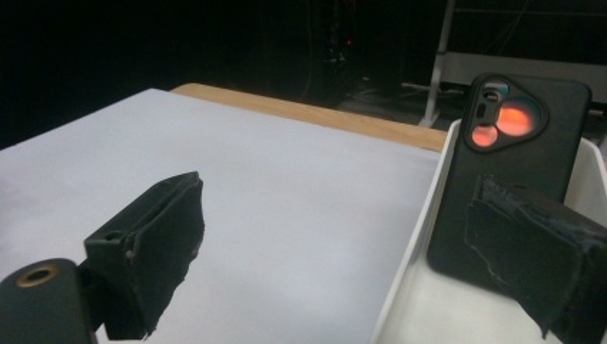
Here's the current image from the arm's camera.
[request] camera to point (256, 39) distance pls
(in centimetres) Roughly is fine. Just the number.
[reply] 151
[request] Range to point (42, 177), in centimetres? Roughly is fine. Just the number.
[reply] 39
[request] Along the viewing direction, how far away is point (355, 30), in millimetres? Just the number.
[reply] 1928
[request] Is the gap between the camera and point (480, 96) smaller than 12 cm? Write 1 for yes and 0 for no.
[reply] 0
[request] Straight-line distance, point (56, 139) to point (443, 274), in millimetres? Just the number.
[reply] 553
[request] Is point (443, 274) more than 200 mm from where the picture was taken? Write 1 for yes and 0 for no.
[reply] 1
